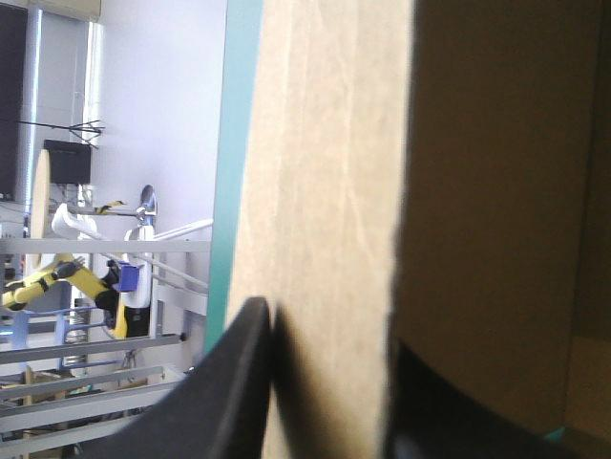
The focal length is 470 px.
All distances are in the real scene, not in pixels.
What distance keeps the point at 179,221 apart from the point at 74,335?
1620 millimetres

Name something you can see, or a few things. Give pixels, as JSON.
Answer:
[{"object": "board", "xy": [326, 191]}]

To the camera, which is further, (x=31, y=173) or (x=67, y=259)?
(x=31, y=173)

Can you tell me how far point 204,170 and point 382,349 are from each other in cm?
274.8

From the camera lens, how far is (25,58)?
4.561 m

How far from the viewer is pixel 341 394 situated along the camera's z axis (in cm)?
7.4

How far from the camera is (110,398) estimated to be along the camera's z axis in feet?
5.617

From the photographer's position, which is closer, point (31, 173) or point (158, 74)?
point (158, 74)

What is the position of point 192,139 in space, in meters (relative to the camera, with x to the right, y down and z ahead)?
(-0.681, -0.413, 2.926)

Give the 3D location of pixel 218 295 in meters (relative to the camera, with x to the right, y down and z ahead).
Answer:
(-0.107, 0.113, 0.600)

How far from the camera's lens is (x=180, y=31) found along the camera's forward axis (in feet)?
10.533

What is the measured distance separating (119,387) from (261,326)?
10.672 feet

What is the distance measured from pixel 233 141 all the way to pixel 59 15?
5.114 metres

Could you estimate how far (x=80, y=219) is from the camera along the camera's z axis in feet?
6.750

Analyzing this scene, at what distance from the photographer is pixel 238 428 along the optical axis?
0.067 metres

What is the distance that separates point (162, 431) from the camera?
65mm

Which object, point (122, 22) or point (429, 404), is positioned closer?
point (429, 404)

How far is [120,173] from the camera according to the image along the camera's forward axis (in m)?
4.173
